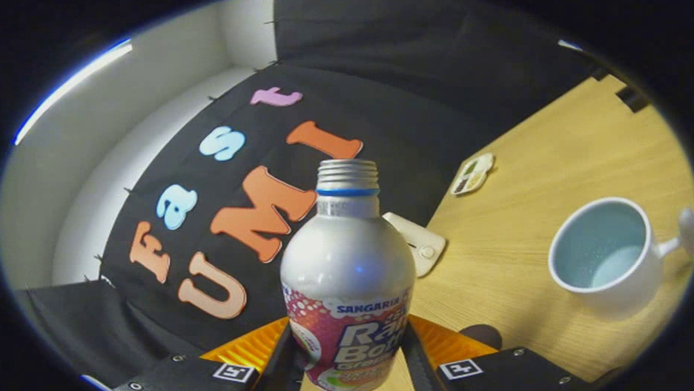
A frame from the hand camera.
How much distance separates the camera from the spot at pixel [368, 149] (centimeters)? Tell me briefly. The distance from the camera to the spot at pixel [368, 149] is 88 cm.
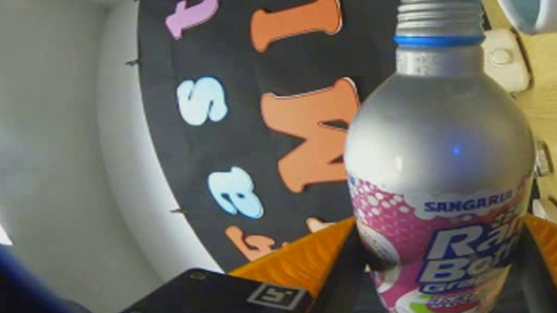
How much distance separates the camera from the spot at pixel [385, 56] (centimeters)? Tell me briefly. The distance from the camera to the spot at pixel [385, 56] is 81 cm.
